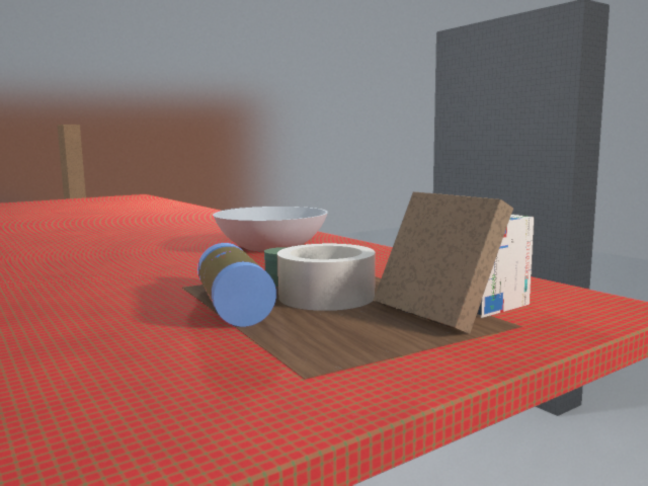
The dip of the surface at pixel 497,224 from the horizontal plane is 89 deg.
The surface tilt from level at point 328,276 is 90 deg.
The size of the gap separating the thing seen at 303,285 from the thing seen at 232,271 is 2 cm.
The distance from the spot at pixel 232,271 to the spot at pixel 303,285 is 9 cm.
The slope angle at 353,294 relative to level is 90 deg.
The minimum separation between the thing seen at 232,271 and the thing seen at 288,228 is 14 cm.
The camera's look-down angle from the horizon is 10 deg.
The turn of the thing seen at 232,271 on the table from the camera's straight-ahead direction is 19 deg.
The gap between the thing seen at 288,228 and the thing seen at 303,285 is 17 cm.
